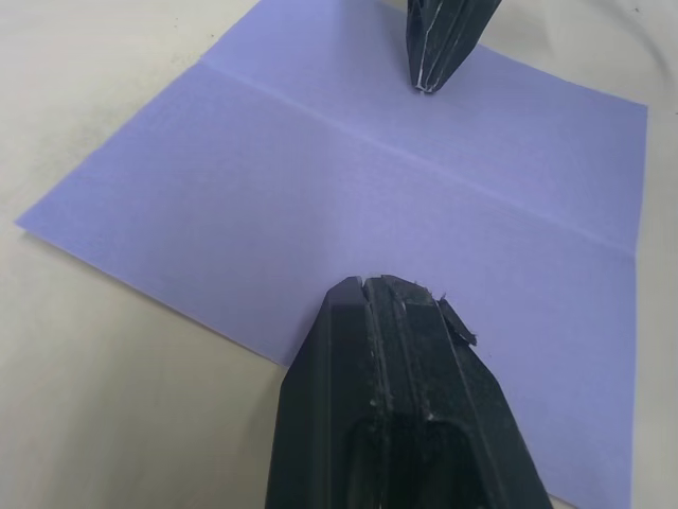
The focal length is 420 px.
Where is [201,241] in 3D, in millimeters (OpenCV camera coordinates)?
(-32, -3, 96)

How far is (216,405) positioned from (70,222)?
53 mm

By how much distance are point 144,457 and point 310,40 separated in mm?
124

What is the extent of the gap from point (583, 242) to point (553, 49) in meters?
0.093

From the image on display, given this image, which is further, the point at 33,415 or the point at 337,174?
the point at 337,174

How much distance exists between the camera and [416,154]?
0.120 m

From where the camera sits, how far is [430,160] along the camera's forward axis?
120mm

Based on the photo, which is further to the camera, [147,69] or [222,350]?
[147,69]

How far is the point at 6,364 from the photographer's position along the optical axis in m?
0.082

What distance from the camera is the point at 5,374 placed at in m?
0.081

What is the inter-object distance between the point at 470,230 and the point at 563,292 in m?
0.027

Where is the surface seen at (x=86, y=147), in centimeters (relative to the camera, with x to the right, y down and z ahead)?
(-6.4, -2.7, 10.4)

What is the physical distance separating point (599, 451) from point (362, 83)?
0.370 feet

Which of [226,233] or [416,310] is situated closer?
[416,310]

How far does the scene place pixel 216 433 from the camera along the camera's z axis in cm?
8.1

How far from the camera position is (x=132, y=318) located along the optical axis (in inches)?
3.46

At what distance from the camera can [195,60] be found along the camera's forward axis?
0.125m

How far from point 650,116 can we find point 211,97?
0.153 m

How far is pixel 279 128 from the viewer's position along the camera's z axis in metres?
0.116

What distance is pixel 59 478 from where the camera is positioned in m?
0.075

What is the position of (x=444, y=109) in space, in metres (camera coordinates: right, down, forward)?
(0.032, -0.044, 0.128)
